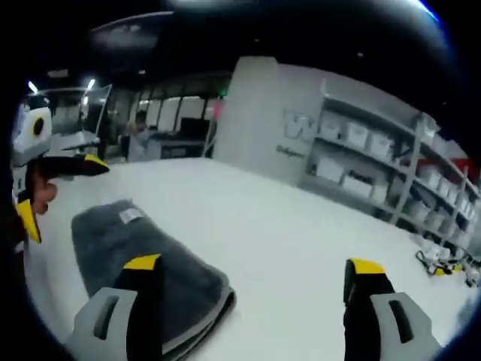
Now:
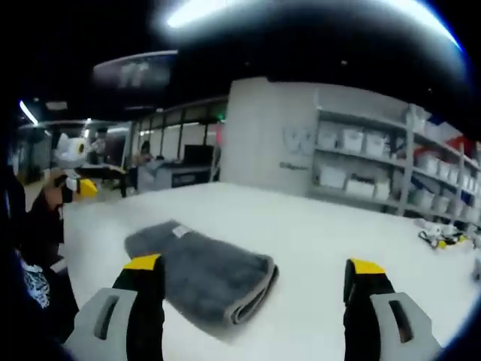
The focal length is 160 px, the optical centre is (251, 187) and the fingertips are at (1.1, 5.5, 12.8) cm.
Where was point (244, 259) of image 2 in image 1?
[188, 270]
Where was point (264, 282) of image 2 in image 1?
[210, 316]
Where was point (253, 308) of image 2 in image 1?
[189, 349]
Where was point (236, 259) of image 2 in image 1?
[178, 270]
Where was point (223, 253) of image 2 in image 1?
[166, 257]
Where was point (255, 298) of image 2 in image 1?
[193, 338]
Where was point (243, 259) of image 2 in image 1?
[186, 270]
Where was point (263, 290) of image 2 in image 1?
[207, 327]
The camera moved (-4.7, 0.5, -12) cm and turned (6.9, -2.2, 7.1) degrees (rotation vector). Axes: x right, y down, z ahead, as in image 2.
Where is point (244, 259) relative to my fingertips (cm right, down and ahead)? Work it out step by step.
Same point in image 1: (188, 270)
Lens distortion: too large to triangulate
Depth ~ 29.7 cm
Right of the camera ~ -1.3 cm
Down from the camera ~ 14.4 cm
Offset = (right, down, depth) - fingertips = (-1.3, 14.4, 29.7) - (1.1, 5.5, 12.8) = (-2.4, 8.9, 16.9) cm
Between the fingers? no
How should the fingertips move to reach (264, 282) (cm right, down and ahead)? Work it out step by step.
Same point in image 1: (210, 316)
Lens distortion: too large to triangulate
Depth ~ 23.4 cm
Right of the camera ~ 2.2 cm
Down from the camera ~ 16.0 cm
Offset = (right, down, depth) - fingertips = (2.2, 16.0, 23.4) - (1.1, 5.5, 12.8) = (1.1, 10.5, 10.6) cm
Between the fingers? no
